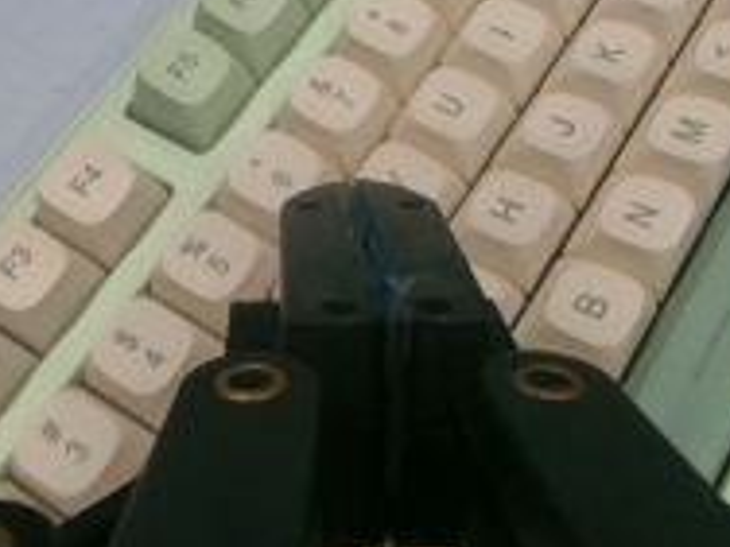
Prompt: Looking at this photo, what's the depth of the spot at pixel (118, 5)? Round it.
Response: Roughly 22cm

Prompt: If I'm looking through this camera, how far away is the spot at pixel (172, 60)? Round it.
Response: Roughly 15cm

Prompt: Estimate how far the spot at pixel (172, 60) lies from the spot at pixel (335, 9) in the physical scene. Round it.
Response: Roughly 3cm

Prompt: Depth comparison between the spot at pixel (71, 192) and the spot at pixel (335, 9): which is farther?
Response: The spot at pixel (335, 9)

